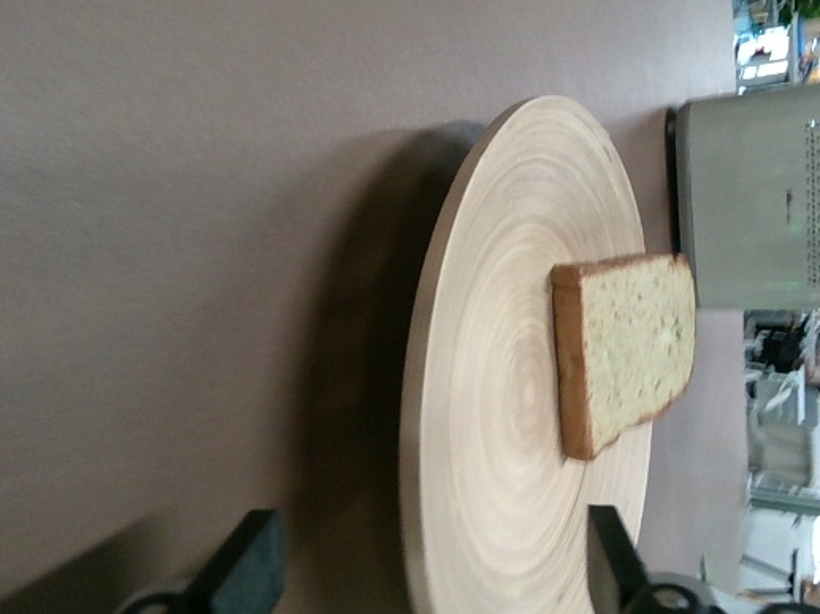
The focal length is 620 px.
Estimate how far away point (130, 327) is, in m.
0.15
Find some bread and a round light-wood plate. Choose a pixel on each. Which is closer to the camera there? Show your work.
Bread: at (625, 308), depth ≈ 36.1 cm
Round light-wood plate: at (495, 502), depth ≈ 26.8 cm
Compare the depths: 26.8 < 36.1
Answer: round light-wood plate
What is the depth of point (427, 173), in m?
0.26
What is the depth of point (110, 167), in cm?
14.6
